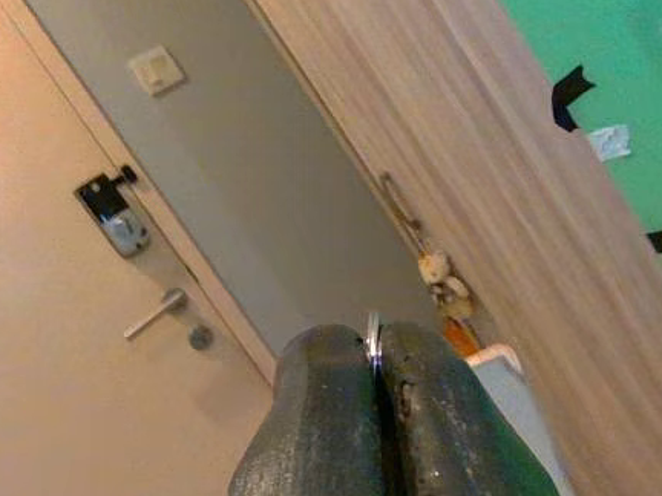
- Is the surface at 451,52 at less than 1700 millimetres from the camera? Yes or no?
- yes
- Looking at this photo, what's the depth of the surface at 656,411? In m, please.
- 0.790 metres
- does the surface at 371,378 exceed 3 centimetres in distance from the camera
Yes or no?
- yes
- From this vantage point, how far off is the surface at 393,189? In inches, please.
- 41.1 inches
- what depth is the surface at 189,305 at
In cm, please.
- 111.6 centimetres
